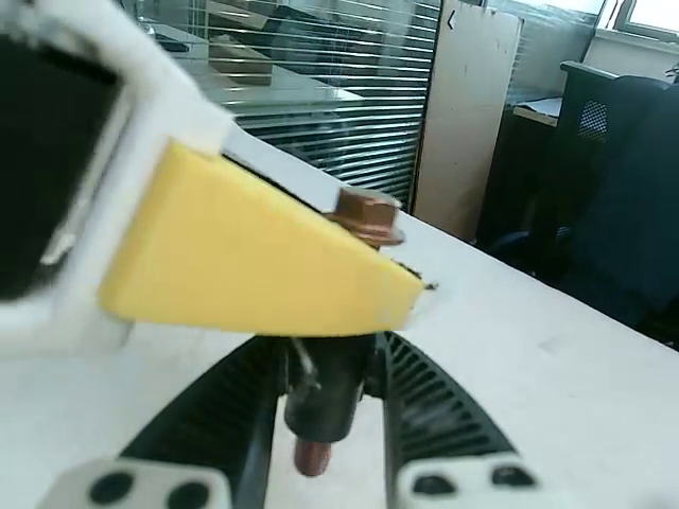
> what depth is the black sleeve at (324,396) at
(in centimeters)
12.5
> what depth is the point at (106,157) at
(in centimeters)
6.1
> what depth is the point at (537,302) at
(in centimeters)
47.4
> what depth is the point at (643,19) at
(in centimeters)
171.9
